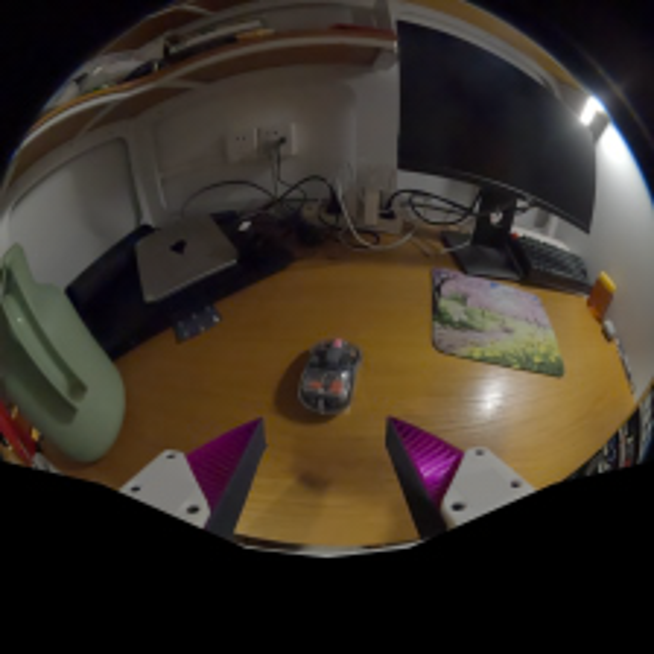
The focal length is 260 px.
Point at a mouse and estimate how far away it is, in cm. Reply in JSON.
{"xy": [328, 378], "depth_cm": 26.1}
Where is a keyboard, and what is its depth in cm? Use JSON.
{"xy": [532, 258], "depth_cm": 41.2}
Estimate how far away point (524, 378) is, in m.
0.277
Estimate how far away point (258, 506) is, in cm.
18.7
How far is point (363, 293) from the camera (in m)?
0.402
